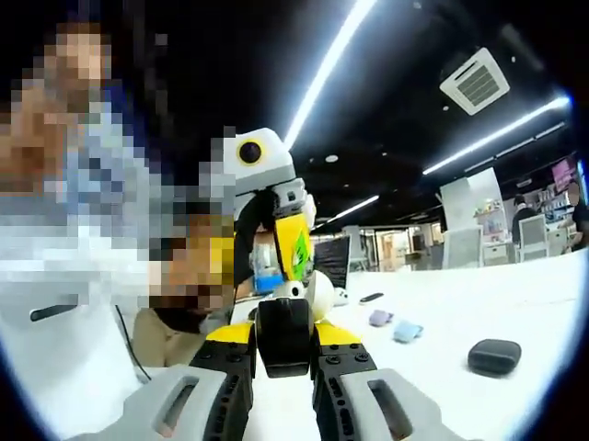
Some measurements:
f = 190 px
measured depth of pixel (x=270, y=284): 121 cm
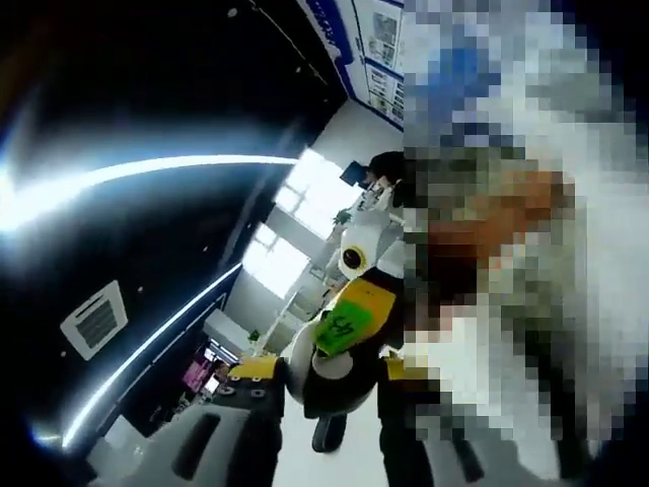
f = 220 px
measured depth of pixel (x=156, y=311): 286 cm
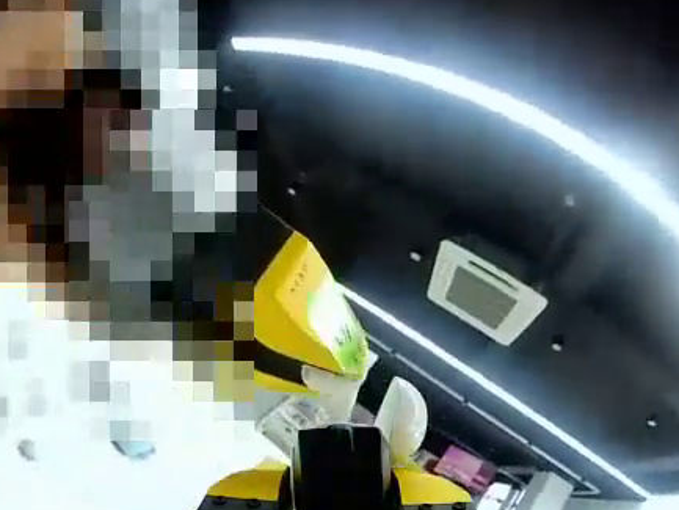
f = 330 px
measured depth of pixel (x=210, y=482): 35 cm
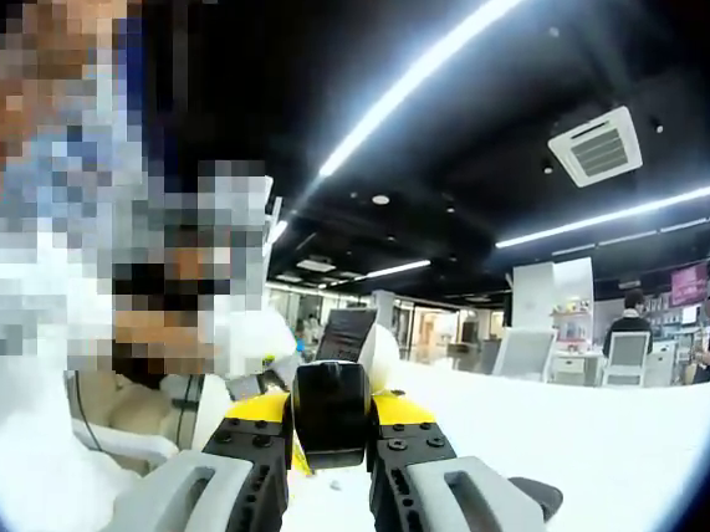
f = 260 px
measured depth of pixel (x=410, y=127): 217 cm
